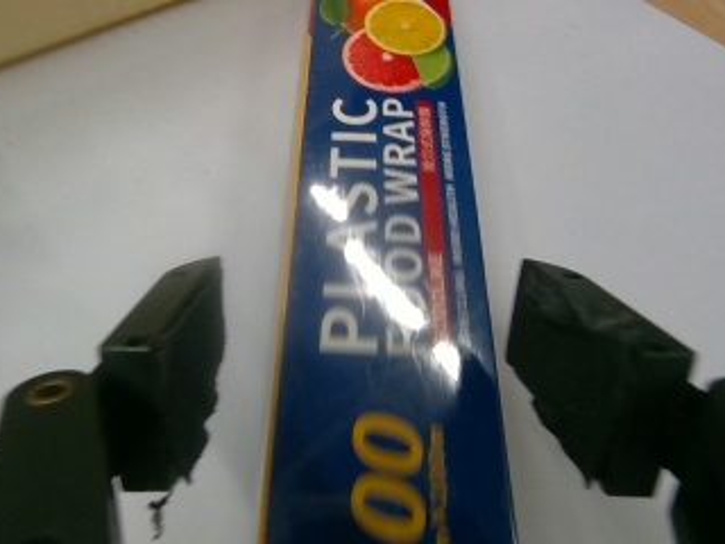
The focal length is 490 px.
Need to know if pixel x=472, y=53 is further from the camera than pixel x=368, y=268. Return a boolean.
Answer:
True
So how far away from us is pixel x=429, y=329 in this picture (millimeters)? No need to be exact. Write numbers in words.
Answer:
One hundred twenty-four millimetres
What is the distance between pixel x=467, y=32 and pixel x=200, y=377, measured point to point (millimeters)? No need to be exact. Write numbers in words.
Answer:
Two hundred fifty millimetres
Tell me the distance between the camera and pixel x=195, y=60. Measure in millimeters. No need to be exact. Write numbers in words.
Answer:
Two hundred thirty-eight millimetres
Is pixel x=343, y=465 nearer the camera than pixel x=467, y=32, or is it the reverse?
Answer:
Pixel x=343, y=465
Estimate depth: pixel x=200, y=377. Measure in millimeters. No need to be exact. Write numbers in words.
Answer:
Eighty-two millimetres
